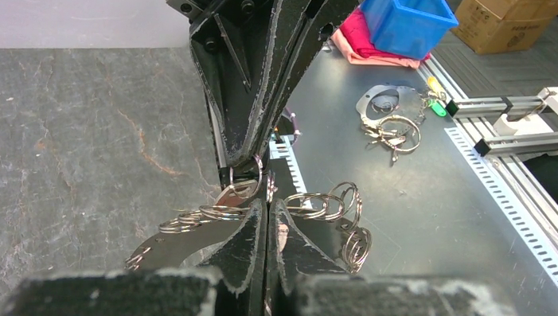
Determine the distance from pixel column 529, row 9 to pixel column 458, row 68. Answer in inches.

26 inches

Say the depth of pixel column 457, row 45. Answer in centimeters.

270 centimeters

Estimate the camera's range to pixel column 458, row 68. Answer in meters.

2.47 meters

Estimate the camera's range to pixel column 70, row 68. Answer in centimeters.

64 centimeters

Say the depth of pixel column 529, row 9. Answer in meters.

2.47 meters

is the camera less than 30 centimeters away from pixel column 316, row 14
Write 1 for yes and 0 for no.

1

